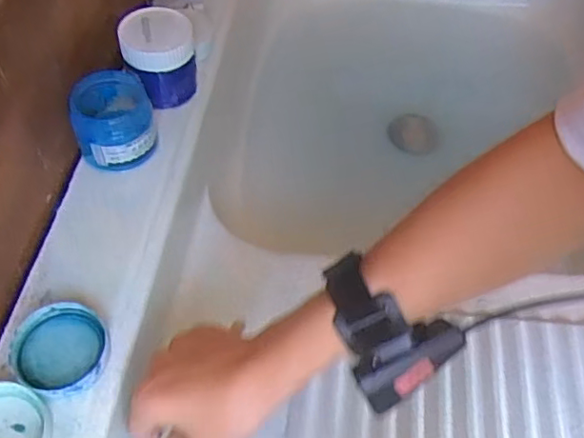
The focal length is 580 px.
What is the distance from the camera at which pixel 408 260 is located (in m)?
0.30

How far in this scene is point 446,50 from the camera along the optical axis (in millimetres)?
887

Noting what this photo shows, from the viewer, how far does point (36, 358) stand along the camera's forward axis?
352 mm

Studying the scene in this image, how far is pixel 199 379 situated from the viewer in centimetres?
33.4

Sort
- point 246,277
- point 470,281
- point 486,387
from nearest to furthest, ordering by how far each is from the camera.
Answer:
point 470,281, point 486,387, point 246,277

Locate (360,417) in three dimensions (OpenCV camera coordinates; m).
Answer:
(0.048, 0.140, 0.407)

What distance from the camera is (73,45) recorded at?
0.43 metres

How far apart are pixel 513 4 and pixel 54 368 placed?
0.81m

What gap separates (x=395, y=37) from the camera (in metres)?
0.89

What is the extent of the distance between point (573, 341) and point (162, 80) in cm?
37.0

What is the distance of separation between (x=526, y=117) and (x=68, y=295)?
2.631 ft

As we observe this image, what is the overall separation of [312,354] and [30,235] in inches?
8.37

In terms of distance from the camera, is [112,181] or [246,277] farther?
[246,277]

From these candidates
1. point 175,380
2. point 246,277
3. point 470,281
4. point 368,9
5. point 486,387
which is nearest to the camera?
point 470,281

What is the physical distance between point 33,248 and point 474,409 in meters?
0.33

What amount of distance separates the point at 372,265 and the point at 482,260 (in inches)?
2.22

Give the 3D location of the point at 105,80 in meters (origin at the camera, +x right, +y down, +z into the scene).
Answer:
(-0.139, -0.103, 0.431)

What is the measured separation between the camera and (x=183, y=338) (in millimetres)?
364

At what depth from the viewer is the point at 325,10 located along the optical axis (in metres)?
0.84

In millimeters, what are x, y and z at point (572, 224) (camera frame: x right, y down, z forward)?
(137, 3, 284)

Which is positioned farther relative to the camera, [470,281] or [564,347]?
[564,347]

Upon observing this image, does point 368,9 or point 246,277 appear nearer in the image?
point 246,277

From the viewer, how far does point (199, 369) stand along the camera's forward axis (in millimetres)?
339
